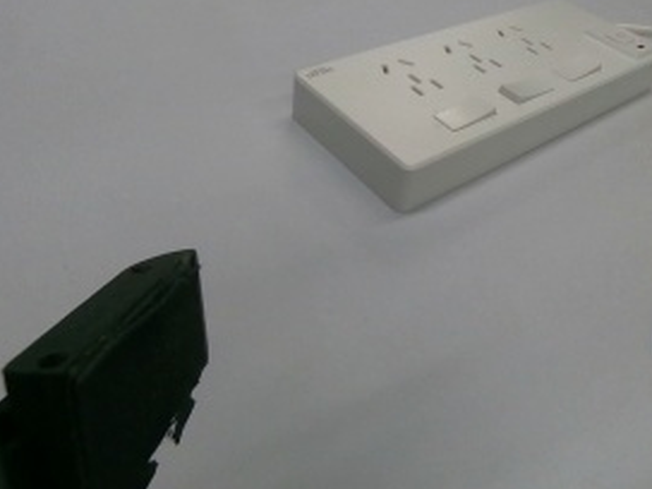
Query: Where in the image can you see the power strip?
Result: 475,89
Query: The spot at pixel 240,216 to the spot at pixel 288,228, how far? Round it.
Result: Just about 0.02 metres.
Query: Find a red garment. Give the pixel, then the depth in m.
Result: I can't see the red garment here.
